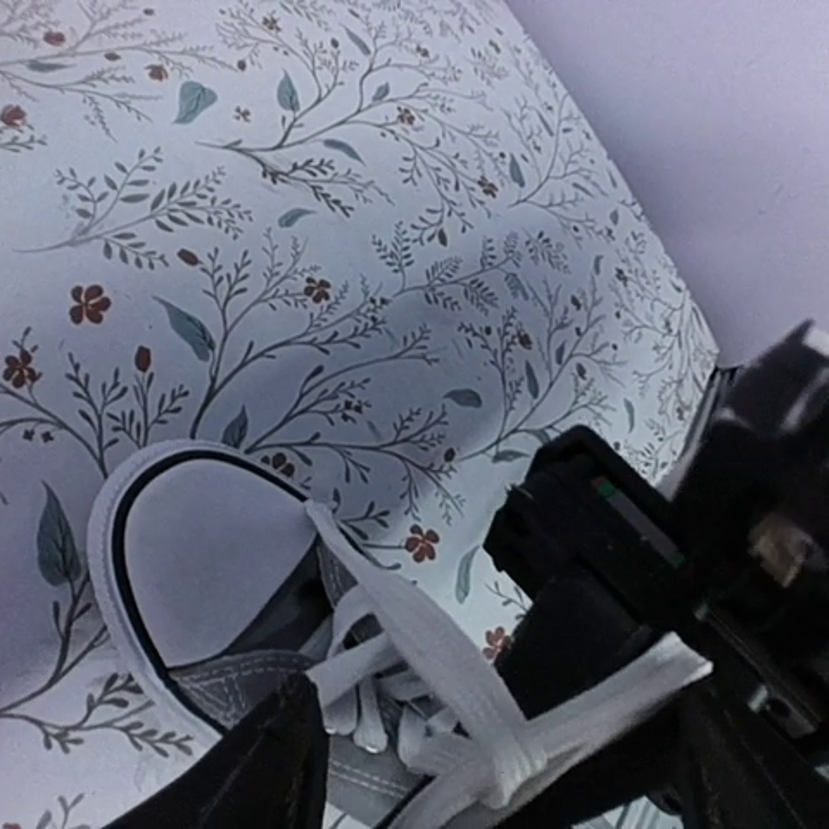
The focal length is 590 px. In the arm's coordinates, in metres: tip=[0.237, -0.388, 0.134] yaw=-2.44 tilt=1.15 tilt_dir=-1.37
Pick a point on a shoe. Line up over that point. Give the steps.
Shoe: pixel (234, 588)
Going straight down, the gripper lands at: (501, 704)
Gap right in the image ≈ -0.019 m
Gap up in the image ≈ 0.026 m
Image right, in the arm's axes = (cos(yaw), sin(yaw)) = (cos(-2.44), sin(-2.44)) = (-0.764, -0.645)
Image up, in the arm's axes = (-sin(yaw), cos(yaw)) = (0.645, -0.764)
Move = gap right × image right + gap up × image up = -0.019 × (-0.764, -0.645) + 0.026 × (0.645, -0.764) = (0.031, -0.008) m
New position = tip + move = (0.237, -0.388) + (0.031, -0.008) = (0.268, -0.396) m
Distance to move = √(0.031² + (-0.008)²) = 0.032 m
Lined up already (within 0.02 m)? 0.032 ≥ 0.02, so no
